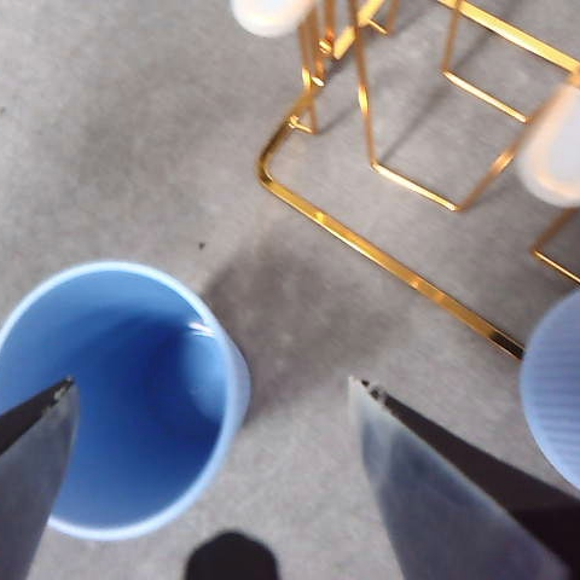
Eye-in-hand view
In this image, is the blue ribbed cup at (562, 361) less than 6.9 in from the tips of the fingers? yes
